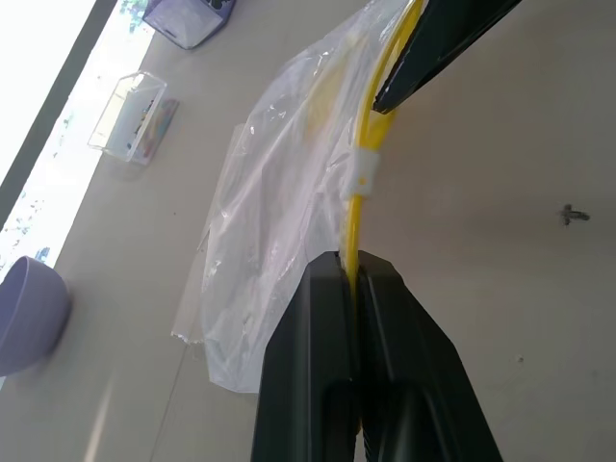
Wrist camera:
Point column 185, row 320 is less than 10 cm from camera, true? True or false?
False.

